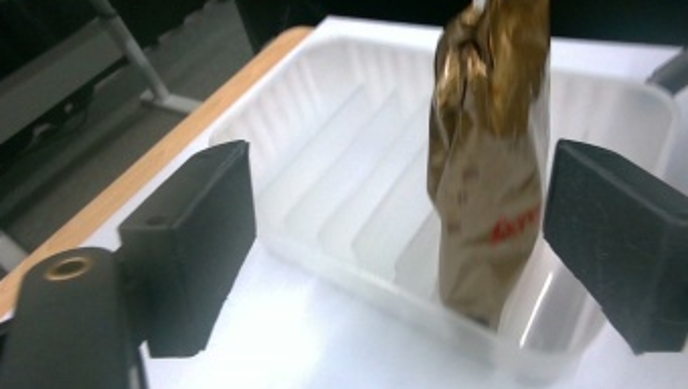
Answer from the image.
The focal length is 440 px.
Tell me the distance from the camera to point column 482, row 78. Report lengths in cm. Leave out the unit.
Answer: 12.0
point column 340, row 219 vs point column 235, row 41, which is further away
Answer: point column 235, row 41
Give a pixel on the packet, and its distance along the optical axis in cm.
Answer: column 490, row 173, 13.6 centimetres
